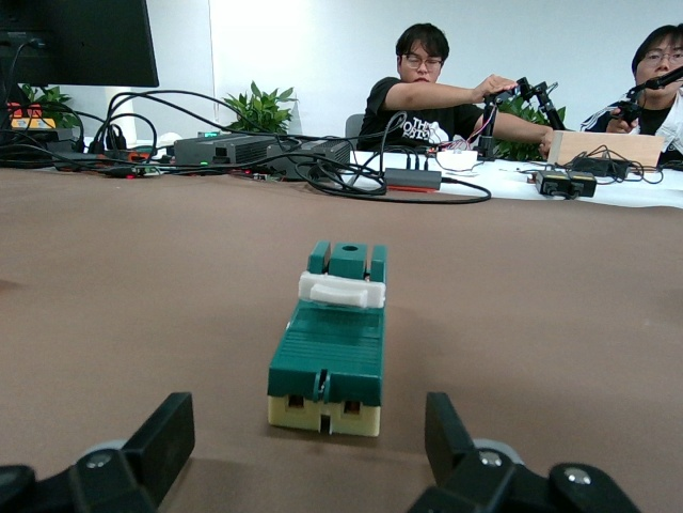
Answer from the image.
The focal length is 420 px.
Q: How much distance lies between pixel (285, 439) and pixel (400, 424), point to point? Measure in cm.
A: It comes to 4.7 cm.
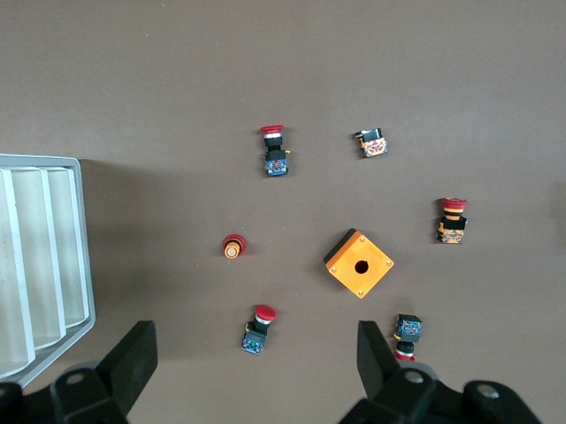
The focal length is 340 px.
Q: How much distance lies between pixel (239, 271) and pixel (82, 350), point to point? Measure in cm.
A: It comes to 31.1 cm.
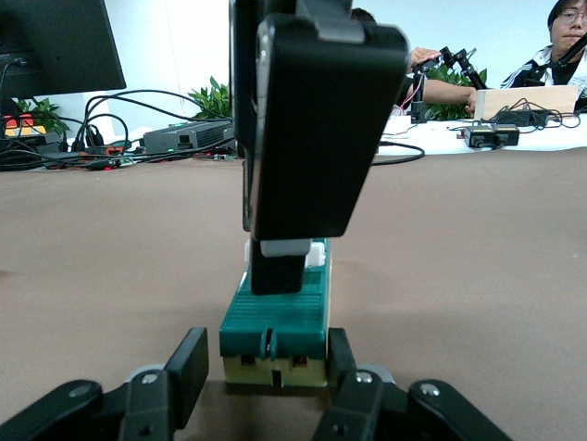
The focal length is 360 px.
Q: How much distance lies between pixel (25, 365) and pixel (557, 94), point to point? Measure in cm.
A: It comes to 135.3 cm.
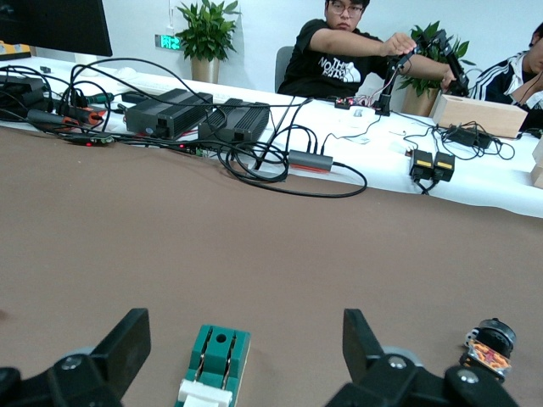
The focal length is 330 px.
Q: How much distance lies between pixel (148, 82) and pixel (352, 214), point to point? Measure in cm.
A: It comes to 94.2 cm.
